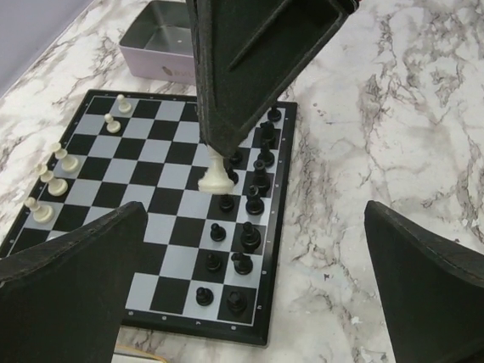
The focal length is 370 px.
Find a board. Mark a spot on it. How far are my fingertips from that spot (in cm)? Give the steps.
Where the fingertips would meet: pixel (253, 210), depth ≈ 14.9 cm
Board: pixel (144, 163), depth ≈ 42.3 cm
Forward = object depth - fingertip depth = 42.3 - 14.9 = 27.4 cm
Right of the fingertips ≈ -13.9 cm
Down from the fingertips ≈ -1.9 cm
Total distance = √(forward² + right² + down²) = √(27.4² + (-13.9)² + (-1.9)²) = 30.8 cm
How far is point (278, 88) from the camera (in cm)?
15.9
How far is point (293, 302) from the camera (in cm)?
34.7
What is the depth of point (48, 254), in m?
0.090
